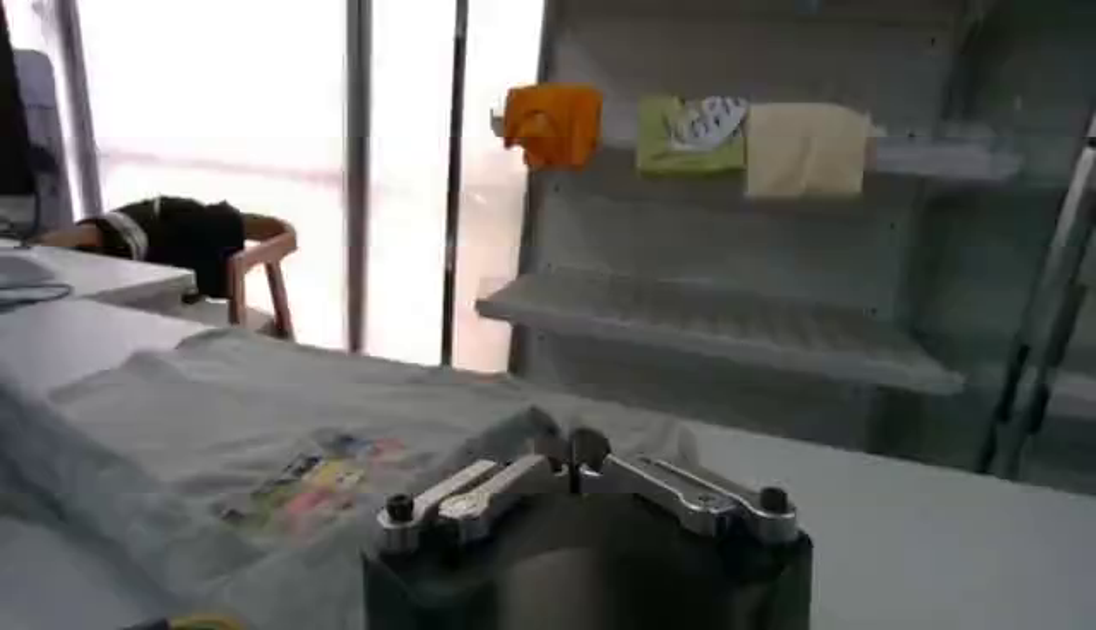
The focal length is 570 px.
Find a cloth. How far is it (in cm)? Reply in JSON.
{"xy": [805, 136], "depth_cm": 94.5}
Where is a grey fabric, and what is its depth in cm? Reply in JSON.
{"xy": [168, 440], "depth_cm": 43.4}
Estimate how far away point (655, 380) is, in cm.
147.1
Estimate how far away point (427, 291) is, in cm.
187.4
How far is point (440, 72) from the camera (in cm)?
169.2
